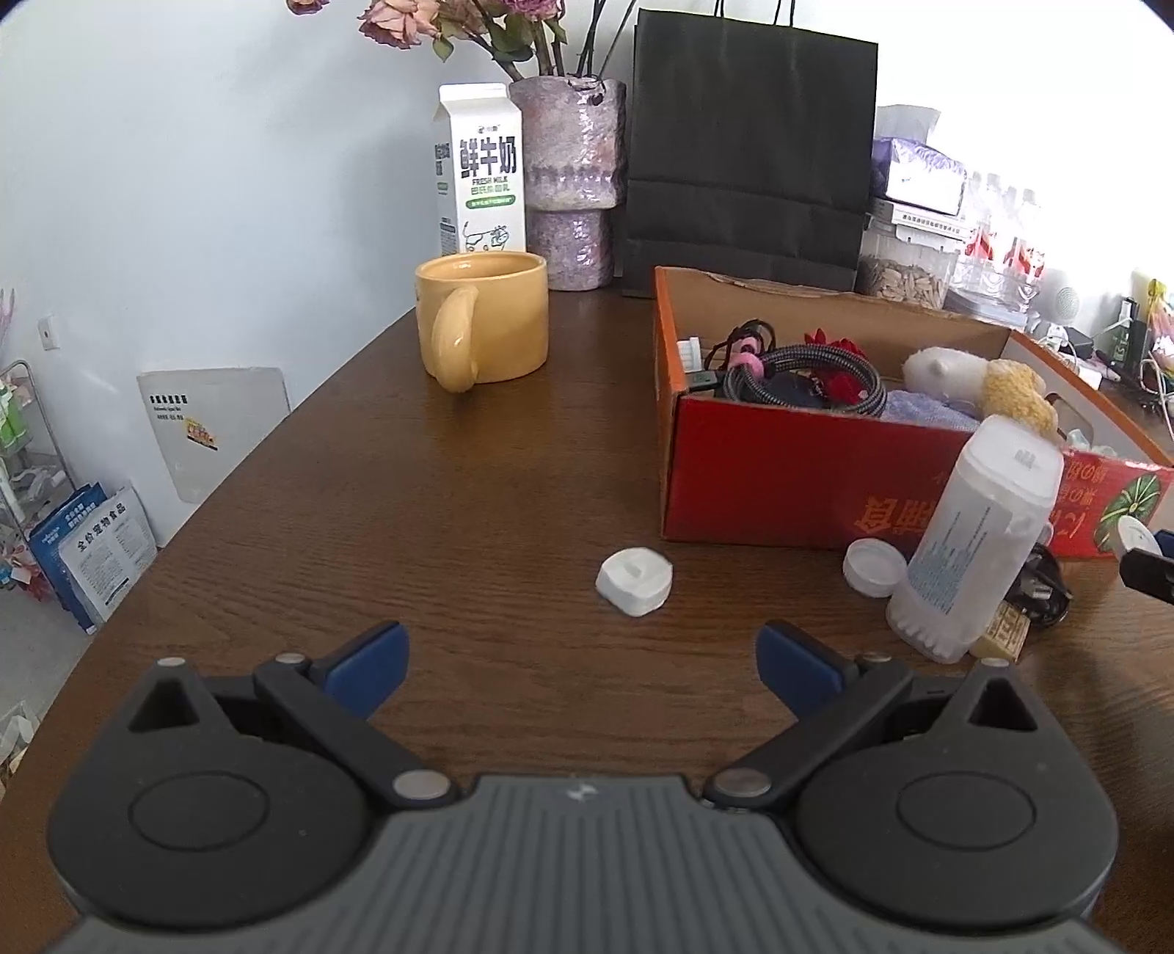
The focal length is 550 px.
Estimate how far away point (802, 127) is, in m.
0.430
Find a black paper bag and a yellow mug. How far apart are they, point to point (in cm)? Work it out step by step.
Black paper bag: pixel (752, 120), depth ~ 43.9 cm
Yellow mug: pixel (483, 319), depth ~ 33.8 cm
Offset across the image ~ 35.0 cm
Depth offset = 43.9 - 33.8 = 10.1 cm
Total distance = sqrt(offset across the image**2 + depth offset**2) = sqrt(35.0**2 + 10.1**2) = 36.4 cm
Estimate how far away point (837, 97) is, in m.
0.399
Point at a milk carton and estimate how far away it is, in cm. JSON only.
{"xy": [478, 124], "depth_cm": 42.1}
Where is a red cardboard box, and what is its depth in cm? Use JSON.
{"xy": [743, 472], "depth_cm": 20.9}
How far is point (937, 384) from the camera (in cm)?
33.2
